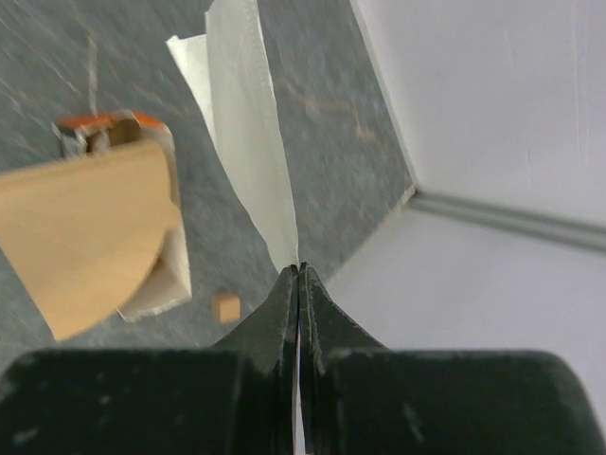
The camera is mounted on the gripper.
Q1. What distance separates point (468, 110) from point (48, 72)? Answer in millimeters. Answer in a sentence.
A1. It's about 461 mm.

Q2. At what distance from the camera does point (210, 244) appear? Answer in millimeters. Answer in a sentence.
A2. I'd say 465 mm.

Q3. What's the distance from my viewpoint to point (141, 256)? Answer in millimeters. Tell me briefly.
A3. Approximately 273 mm.

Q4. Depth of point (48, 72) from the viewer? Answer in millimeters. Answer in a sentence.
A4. That's 339 mm.

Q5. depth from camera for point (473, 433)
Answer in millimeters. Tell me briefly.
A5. 30 mm, roughly.

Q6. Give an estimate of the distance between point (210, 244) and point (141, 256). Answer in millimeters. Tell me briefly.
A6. About 192 mm.

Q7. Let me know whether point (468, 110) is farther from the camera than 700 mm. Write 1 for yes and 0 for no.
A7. 0

